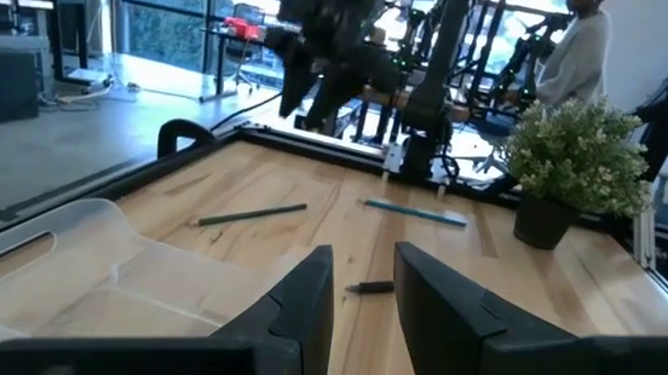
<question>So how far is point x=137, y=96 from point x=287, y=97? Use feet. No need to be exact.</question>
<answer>14 ft.</answer>
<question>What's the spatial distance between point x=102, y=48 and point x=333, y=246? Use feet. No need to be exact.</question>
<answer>16 ft.</answer>
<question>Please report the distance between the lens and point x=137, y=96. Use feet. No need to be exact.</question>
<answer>14 ft.</answer>
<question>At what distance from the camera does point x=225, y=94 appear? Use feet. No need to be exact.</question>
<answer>15 ft.</answer>
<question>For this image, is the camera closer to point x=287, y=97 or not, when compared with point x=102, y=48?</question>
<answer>Yes.</answer>
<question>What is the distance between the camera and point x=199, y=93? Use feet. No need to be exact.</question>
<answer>15 ft.</answer>
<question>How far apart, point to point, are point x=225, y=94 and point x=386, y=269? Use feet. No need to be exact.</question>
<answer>15 ft.</answer>
